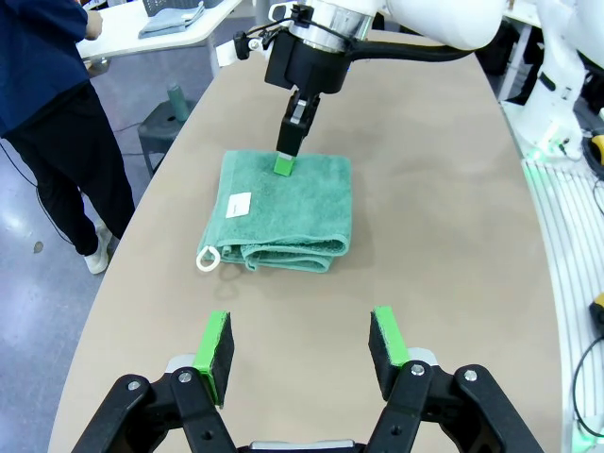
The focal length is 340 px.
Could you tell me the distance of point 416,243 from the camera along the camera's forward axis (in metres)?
0.416

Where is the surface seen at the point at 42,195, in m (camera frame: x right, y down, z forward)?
(-0.945, -0.137, 1.002)

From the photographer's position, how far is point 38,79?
0.600 meters

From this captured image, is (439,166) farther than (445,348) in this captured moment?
Yes

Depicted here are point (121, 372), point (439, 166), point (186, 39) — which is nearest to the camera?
point (121, 372)

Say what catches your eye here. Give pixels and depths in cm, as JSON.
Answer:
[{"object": "folded green towel", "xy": [284, 212], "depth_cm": 41.0}, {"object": "worktop", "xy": [444, 237], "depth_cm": 41.9}]

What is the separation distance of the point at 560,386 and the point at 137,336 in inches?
20.10

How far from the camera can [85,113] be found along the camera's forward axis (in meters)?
0.769

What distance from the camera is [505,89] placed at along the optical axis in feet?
5.027

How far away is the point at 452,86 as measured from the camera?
62.3cm

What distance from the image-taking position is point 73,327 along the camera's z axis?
4.145 feet

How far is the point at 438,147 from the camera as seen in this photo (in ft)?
1.690

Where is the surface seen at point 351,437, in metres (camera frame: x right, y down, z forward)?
(0.050, 0.201, 0.294)

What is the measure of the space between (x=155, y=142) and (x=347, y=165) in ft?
3.681

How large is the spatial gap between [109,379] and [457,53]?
538mm

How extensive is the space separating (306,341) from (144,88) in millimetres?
2609

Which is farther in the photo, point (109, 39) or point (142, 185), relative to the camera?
point (142, 185)

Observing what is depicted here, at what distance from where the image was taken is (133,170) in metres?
1.793
